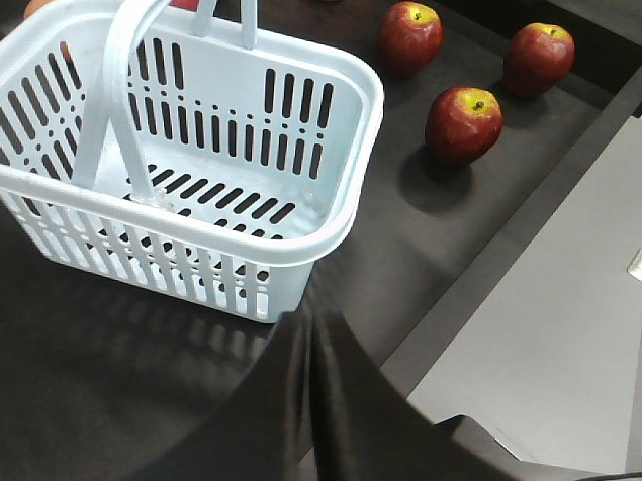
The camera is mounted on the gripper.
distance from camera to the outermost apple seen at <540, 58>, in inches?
Somewhere near 22.6 in.

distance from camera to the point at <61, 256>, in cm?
38.9 cm from the camera.

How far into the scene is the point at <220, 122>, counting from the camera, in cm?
I'd estimate 44.7 cm.

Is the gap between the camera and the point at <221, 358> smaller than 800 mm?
Yes

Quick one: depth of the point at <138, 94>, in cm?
Maybe 44.4 cm.

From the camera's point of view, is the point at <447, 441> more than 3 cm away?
Yes

